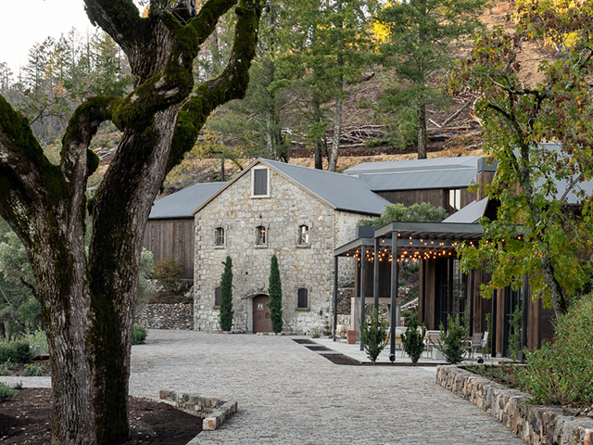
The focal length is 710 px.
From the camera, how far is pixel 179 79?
20.5ft

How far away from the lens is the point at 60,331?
6.44 meters

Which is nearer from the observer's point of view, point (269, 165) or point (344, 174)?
point (269, 165)

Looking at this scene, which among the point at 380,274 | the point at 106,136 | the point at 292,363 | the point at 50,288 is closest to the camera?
the point at 50,288

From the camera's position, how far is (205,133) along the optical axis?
1703 inches

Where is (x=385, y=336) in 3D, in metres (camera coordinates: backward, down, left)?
(-15.72, 2.52, -1.98)

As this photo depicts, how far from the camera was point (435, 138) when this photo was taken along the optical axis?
4693cm

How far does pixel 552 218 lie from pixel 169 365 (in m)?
8.72

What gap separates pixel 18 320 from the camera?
72.5 feet

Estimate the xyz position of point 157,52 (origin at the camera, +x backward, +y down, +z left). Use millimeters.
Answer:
(-7248, -1716, 1405)

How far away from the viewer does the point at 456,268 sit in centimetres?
2021

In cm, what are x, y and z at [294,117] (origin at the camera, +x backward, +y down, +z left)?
(-4298, -634, 13)

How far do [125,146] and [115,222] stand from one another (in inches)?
29.2

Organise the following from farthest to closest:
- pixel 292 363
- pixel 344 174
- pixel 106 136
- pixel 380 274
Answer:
pixel 106 136, pixel 344 174, pixel 380 274, pixel 292 363

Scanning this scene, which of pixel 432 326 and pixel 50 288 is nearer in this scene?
pixel 50 288

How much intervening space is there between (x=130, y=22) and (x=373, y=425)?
497cm

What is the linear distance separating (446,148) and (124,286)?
39.9 meters

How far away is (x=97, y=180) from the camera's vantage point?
143 ft

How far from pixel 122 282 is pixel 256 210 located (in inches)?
882

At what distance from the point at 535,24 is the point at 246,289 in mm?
21403

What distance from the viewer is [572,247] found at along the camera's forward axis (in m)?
9.61

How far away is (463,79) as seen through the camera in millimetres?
9513

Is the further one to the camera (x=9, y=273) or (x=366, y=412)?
(x=9, y=273)
